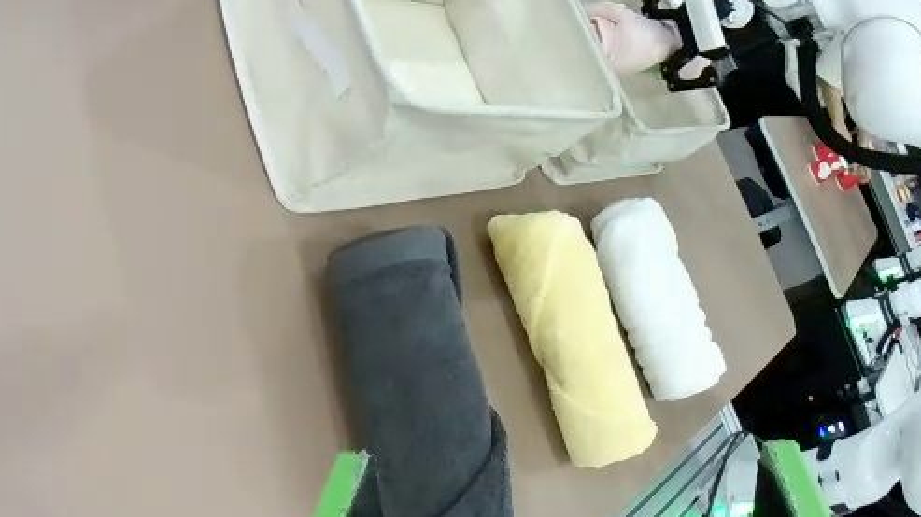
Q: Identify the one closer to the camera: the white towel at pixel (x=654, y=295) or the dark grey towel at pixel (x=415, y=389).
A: the dark grey towel
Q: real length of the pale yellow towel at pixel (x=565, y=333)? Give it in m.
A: roughly 0.214 metres
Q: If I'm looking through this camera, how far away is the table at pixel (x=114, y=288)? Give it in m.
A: roughly 0.321 metres
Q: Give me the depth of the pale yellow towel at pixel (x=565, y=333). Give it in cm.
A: roughly 53.8 centimetres
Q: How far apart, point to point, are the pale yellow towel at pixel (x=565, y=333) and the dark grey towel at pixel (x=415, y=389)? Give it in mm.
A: roughly 176 millimetres
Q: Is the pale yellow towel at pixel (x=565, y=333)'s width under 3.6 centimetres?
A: no
